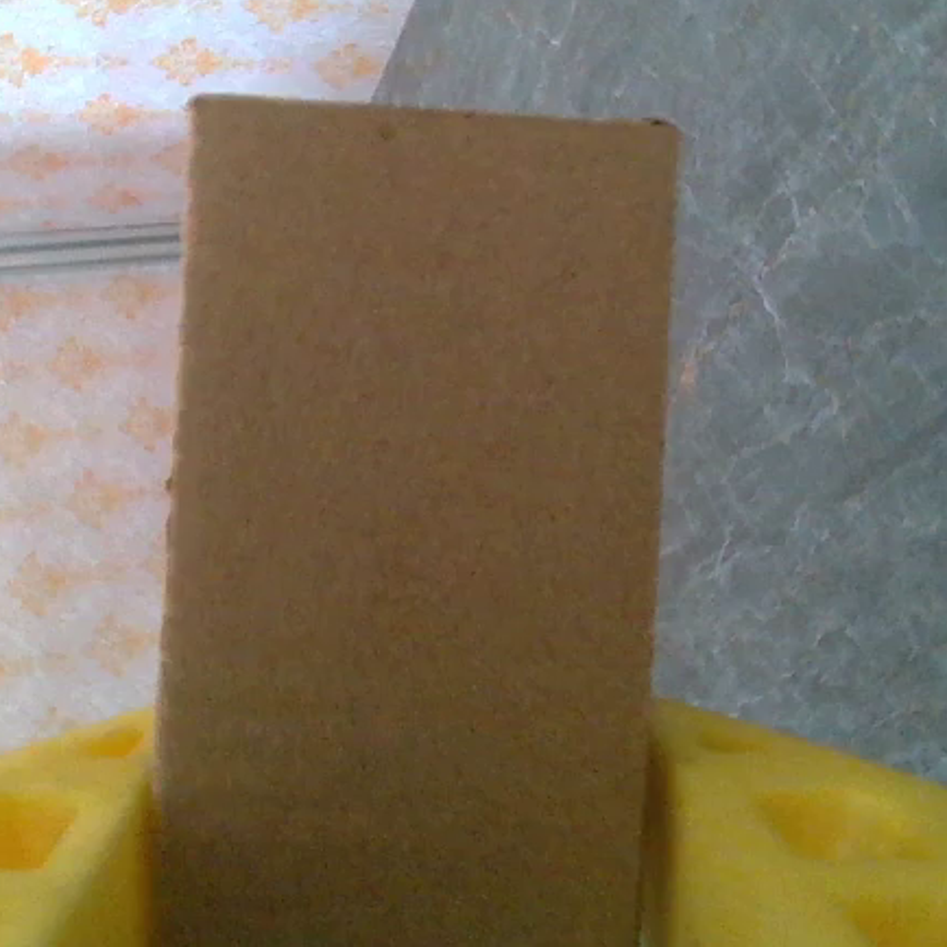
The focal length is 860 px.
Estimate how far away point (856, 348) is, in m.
0.303
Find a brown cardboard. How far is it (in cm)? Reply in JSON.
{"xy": [413, 531], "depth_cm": 7.2}
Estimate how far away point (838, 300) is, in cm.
30.7
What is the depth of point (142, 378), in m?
0.885
